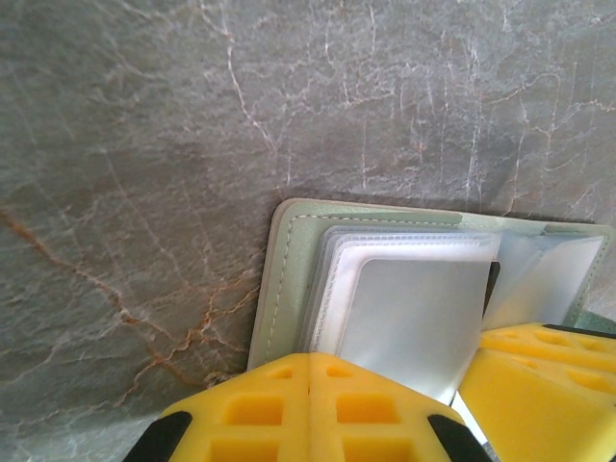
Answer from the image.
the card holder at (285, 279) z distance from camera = 8.6 cm.
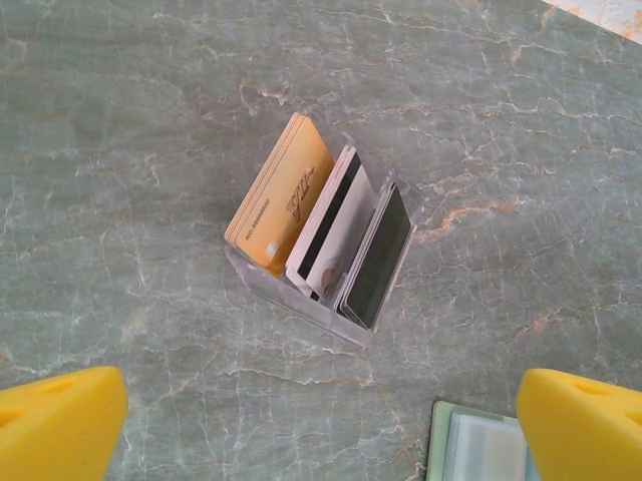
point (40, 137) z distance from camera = 24.9 cm.
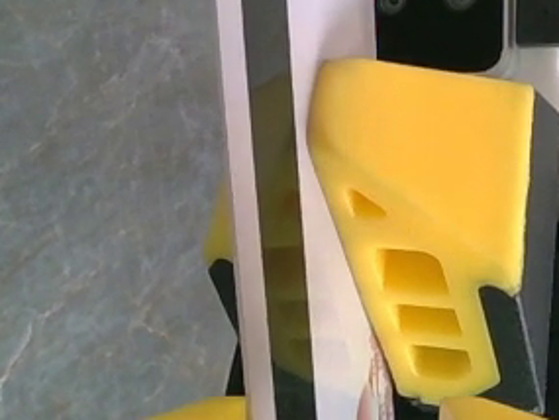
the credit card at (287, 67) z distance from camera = 9.8 cm.
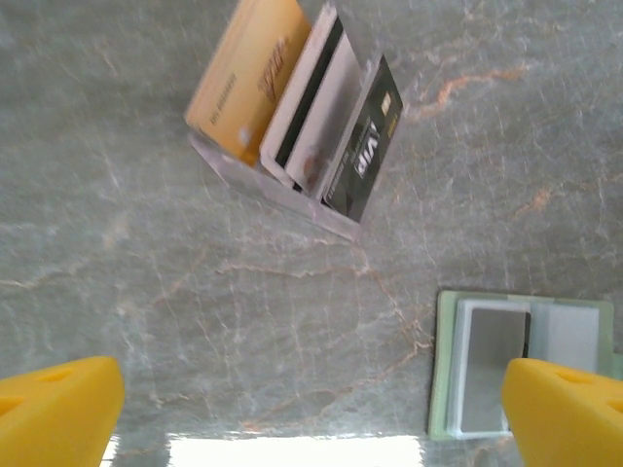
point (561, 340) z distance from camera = 29.4 cm.
